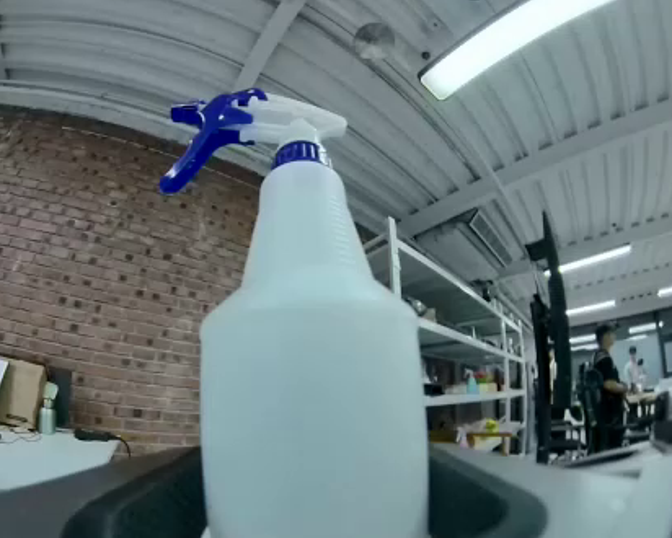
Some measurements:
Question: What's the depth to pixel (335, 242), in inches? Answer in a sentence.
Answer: In camera coordinates, pixel (335, 242) has a depth of 3.0 inches.

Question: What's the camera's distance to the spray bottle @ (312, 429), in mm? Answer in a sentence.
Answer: The distance between the lens and the spray bottle @ (312, 429) is 44 millimetres.

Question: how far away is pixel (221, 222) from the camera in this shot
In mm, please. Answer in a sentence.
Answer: From where the picture was taken, pixel (221, 222) is about 1437 millimetres away.

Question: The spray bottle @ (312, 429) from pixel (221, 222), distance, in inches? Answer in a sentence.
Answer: Measured in 3D, the distance from the spray bottle @ (312, 429) to pixel (221, 222) is 62.6 inches.

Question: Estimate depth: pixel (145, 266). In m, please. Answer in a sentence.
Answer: Measured from the camera, pixel (145, 266) is 1.066 metres away.

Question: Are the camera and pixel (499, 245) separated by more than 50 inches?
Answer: yep

